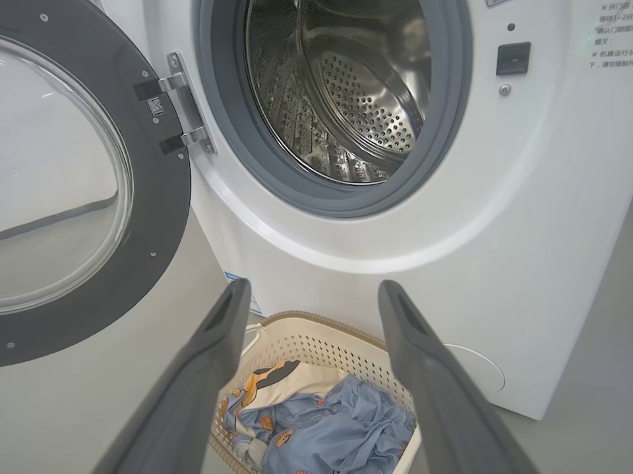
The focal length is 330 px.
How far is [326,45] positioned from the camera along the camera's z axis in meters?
0.699

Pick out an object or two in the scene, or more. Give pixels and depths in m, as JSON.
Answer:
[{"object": "basket", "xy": [305, 342], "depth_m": 0.557}]

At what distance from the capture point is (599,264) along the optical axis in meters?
0.288

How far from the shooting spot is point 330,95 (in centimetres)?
73.9

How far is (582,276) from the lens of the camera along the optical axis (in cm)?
30.1

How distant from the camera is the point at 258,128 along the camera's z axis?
51.1cm

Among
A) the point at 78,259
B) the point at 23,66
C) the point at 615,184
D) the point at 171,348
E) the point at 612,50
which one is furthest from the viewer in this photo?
the point at 171,348

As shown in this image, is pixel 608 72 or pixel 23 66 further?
pixel 23 66

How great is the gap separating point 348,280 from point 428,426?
1.345 feet

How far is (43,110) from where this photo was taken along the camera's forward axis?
37.1 cm

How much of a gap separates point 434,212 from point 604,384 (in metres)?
0.411

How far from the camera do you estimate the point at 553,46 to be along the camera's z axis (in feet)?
0.799

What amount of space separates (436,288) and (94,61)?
490mm

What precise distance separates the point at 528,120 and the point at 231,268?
1.772ft

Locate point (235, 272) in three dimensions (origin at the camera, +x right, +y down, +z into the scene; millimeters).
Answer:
(-171, 71, 662)

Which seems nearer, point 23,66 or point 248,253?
point 23,66

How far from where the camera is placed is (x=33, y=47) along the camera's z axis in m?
0.345

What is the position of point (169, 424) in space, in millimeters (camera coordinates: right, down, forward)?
(-28, 35, 57)
